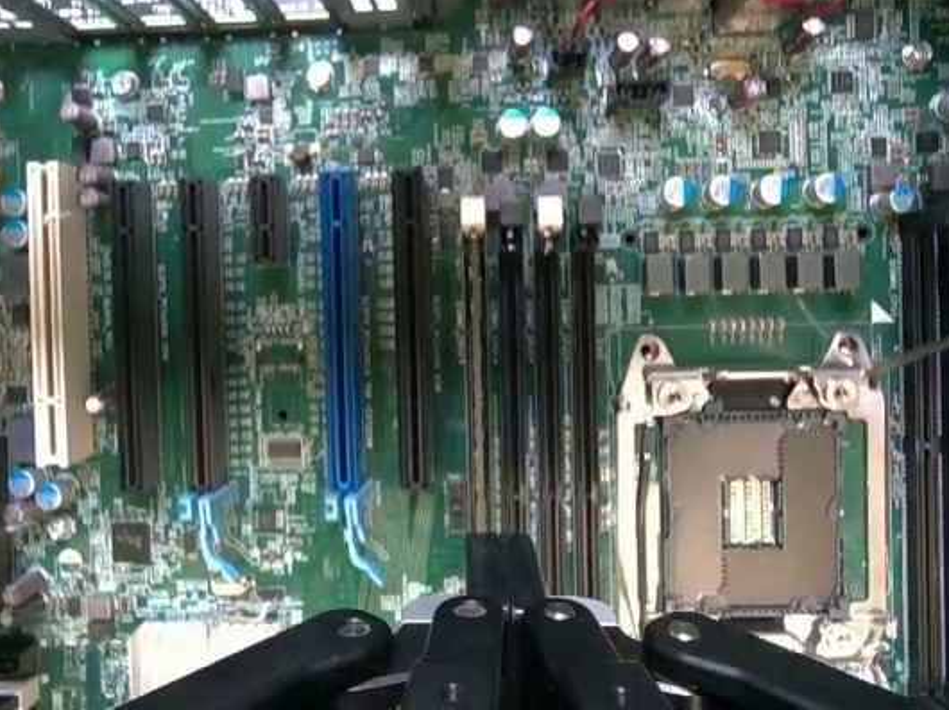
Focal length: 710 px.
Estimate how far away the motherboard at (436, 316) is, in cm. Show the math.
True span ≈ 26.6 cm
Endpoints: (0, 328), (902, 305)
Apparent span = √((902 − 0)² + (328 − 305)²) = 902 px
Depth = focal length × true span ÷ apparent span = 710 × 26.6 ÷ 902 = 20.9 cm
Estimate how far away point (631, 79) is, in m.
0.194
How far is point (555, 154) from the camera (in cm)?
20.5
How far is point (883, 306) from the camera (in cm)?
20.1
